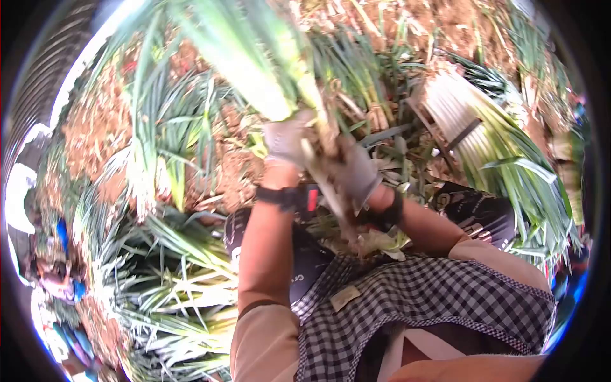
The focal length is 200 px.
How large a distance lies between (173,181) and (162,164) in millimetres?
124

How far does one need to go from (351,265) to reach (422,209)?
0.20 m

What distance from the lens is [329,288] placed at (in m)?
0.37

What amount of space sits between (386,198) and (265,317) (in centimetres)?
26.2

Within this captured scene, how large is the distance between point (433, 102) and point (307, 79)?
565mm

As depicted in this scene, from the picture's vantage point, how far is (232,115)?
0.99 metres

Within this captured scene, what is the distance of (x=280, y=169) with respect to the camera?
0.939 ft

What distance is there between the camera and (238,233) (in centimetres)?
34.0

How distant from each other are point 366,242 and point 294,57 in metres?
0.44

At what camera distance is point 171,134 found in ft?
2.90

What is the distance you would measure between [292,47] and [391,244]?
497mm

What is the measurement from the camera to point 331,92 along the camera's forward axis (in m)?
0.77

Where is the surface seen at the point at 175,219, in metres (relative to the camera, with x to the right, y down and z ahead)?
(-0.621, 0.145, 0.826)

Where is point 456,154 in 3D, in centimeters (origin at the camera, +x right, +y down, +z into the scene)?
(60.4, -13.9, 56.2)

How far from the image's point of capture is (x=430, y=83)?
52.5 centimetres

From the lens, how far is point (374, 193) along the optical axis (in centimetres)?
30.9

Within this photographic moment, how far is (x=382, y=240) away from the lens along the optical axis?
436mm

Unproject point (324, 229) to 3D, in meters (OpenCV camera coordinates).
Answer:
(0.082, 0.133, 0.655)
